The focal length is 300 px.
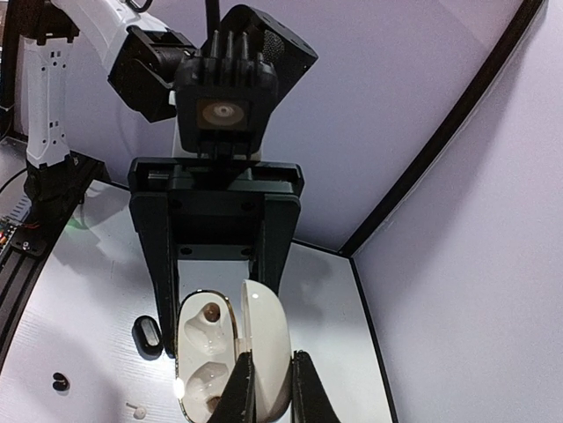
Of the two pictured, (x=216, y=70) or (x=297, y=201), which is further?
(x=297, y=201)

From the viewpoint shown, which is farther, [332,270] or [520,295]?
[332,270]

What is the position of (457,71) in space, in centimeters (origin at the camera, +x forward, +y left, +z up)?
(56.3, -43.1, 32.8)

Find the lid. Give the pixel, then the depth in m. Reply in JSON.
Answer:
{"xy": [268, 344], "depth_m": 0.092}

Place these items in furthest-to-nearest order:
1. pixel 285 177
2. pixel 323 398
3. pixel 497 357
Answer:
pixel 497 357 → pixel 285 177 → pixel 323 398

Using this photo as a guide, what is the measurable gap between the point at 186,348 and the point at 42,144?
432 mm

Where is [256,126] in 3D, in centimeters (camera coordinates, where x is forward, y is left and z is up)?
(12.8, 0.8, 3.7)

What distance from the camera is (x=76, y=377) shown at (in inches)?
12.62

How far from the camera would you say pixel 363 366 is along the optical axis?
582mm

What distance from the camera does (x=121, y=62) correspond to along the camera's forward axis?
21.1cm

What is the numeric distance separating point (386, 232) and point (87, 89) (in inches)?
32.70

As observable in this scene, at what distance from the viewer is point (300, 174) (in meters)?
0.178

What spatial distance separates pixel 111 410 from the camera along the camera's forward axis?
31.4 cm

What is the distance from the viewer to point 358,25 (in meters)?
0.501

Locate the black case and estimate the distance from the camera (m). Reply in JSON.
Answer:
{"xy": [146, 335], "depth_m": 0.413}

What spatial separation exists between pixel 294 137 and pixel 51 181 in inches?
19.71

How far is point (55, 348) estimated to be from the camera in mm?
332

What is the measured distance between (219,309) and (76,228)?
1.744 ft

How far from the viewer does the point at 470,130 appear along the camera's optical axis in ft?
1.959
